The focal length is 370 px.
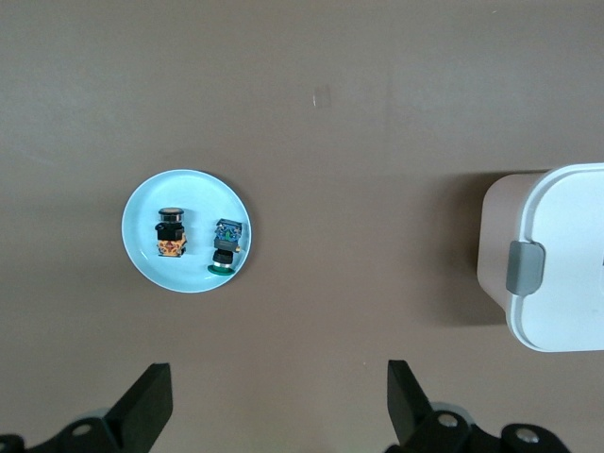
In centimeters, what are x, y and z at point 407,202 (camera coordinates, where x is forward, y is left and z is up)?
(55.6, -15.5, 4.3)

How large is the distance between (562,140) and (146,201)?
625 millimetres

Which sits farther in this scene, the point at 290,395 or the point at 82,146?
the point at 290,395

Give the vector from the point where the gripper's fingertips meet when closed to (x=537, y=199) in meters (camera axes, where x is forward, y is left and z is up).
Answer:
(0.246, -0.273, 0.097)

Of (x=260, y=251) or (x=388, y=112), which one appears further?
(x=260, y=251)

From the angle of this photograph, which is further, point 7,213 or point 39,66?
point 7,213

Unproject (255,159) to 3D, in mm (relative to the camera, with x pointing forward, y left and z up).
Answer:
(529, 72, 102)

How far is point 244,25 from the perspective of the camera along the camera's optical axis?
1.600 feet

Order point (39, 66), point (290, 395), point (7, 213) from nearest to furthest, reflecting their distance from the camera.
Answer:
point (39, 66) → point (7, 213) → point (290, 395)

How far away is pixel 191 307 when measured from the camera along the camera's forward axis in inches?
22.70

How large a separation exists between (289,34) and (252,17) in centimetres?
5.3

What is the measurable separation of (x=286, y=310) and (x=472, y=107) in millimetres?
414

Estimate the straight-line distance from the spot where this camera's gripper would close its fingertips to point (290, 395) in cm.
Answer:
50.9

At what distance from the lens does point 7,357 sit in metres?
0.579

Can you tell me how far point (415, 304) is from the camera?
1.953 ft

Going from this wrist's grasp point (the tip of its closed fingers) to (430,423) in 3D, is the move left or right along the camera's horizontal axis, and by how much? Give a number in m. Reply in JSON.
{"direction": "right", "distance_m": 0.046}

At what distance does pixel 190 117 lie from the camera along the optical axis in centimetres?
51.1

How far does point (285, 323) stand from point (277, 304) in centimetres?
3.5

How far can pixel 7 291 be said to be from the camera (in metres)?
0.554

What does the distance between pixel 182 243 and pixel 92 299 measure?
17.9cm

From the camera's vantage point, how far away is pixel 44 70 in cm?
48.7

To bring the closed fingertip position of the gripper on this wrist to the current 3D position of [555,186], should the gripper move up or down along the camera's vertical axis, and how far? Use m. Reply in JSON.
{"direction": "up", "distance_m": 0.112}

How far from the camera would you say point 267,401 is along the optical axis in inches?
24.52

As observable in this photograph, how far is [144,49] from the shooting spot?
48.8cm

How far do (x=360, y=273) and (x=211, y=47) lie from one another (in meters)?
0.390

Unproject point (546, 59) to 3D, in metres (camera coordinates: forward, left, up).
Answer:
(0.518, -0.346, 0.244)

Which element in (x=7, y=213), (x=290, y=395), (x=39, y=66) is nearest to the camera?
(x=39, y=66)
